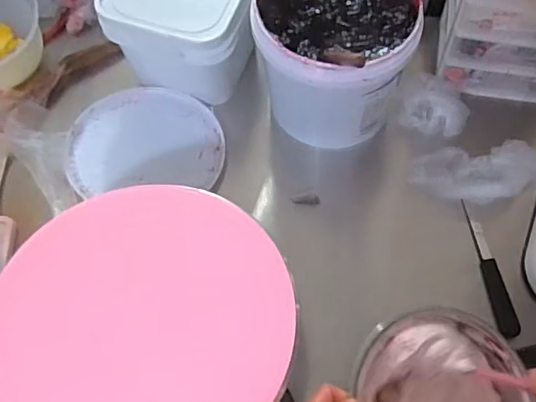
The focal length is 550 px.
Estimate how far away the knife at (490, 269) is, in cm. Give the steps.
Edge pixels: (461, 200), (514, 339)
True size across the line of sight ≈ 18.8 cm
Size in pixels = √((514 - 461)² + (339 - 200)²) = 149 px
Depth = focal length · true size / size in pixels = 550 · 18.8 / 149 = 69.4 cm
